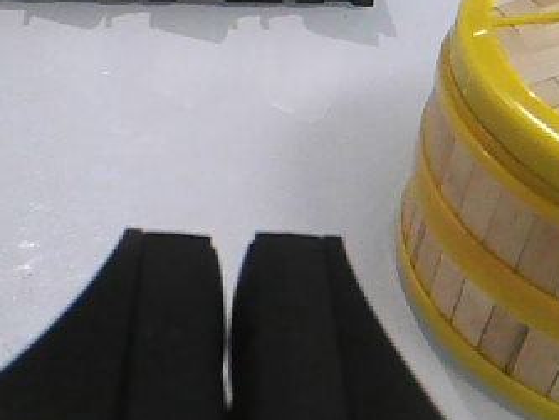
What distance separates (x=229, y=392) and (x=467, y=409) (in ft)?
1.121

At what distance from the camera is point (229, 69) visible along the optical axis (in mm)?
586

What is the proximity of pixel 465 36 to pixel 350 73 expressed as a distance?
22.6 cm

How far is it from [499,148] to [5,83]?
1.154 feet

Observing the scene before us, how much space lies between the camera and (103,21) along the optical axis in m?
0.616

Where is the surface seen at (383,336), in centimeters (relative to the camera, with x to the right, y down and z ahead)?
(1.2, 1.4, 9.6)

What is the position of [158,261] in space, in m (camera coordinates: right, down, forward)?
(-0.015, 0.006, 0.106)

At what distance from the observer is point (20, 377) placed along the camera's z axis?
0.081 metres

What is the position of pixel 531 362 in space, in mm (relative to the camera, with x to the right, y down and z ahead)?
(113, 67, 392)

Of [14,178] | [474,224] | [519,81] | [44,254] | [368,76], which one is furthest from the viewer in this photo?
[368,76]

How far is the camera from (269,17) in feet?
2.098

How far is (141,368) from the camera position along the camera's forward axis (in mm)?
87

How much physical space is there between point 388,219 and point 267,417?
0.417 metres

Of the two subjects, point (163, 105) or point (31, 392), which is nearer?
point (31, 392)

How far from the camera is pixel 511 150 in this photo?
34.1cm

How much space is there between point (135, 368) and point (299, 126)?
1.533ft

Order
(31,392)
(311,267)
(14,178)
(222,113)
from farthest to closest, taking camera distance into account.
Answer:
(222,113) > (14,178) > (311,267) > (31,392)

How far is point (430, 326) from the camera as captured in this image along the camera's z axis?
43.6cm

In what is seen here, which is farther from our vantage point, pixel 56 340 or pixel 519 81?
pixel 519 81

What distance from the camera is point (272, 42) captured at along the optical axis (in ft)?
2.014

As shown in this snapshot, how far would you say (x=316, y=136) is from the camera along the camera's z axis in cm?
54.2

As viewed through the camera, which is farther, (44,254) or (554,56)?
(44,254)

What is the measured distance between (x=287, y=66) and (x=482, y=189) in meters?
0.264
